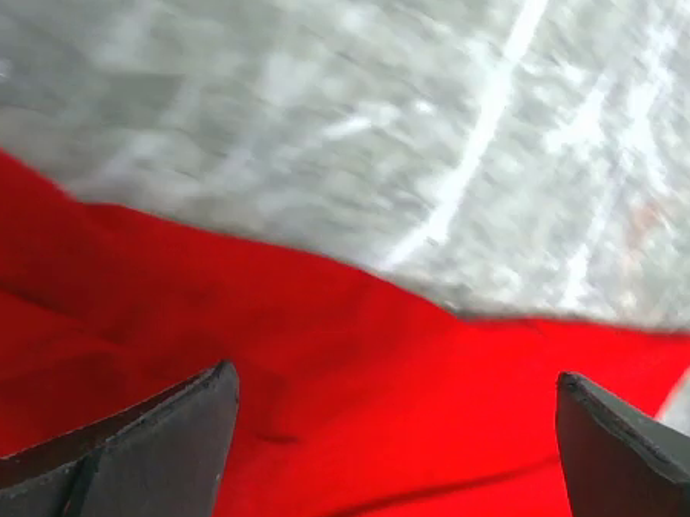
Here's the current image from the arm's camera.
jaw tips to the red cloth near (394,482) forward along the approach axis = 0.034 m
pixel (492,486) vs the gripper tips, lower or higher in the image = lower
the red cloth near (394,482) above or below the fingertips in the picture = below
